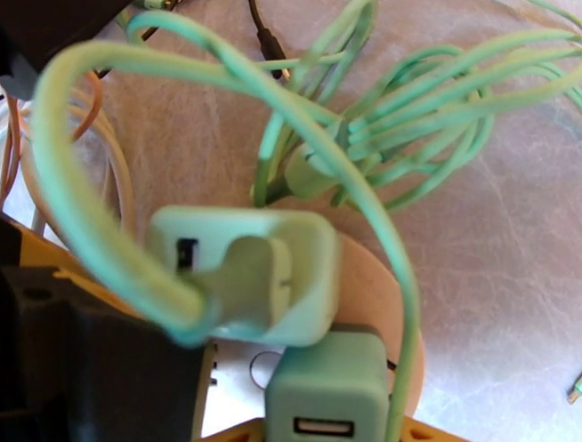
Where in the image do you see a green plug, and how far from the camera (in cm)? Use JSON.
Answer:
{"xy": [327, 397], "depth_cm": 6.4}

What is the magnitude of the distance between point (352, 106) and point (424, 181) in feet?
0.13

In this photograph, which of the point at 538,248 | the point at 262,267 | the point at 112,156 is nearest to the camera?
the point at 262,267

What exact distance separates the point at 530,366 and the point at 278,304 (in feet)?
0.42

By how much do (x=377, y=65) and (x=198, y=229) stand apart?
0.11 meters

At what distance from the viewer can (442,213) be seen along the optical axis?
0.443ft

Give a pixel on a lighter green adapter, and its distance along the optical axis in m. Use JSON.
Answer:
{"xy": [314, 253], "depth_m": 0.071}

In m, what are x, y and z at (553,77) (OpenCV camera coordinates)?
(0.115, -0.066, 0.125)

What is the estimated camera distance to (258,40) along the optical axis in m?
0.15

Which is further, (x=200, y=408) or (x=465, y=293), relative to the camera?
(x=465, y=293)

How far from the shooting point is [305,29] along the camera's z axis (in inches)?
5.71

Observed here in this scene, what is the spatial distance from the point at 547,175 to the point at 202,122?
0.15 meters

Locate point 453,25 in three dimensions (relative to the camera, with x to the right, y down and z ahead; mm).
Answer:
(69, -87, 135)

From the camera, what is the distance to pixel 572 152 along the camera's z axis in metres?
0.13

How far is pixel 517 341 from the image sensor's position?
5.06 inches

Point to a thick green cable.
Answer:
(74, 183)

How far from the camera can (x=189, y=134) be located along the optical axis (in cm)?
15.1

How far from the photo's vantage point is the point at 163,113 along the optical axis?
0.503 feet

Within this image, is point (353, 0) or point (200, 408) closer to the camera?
point (200, 408)

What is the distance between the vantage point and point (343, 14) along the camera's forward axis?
14.1 centimetres
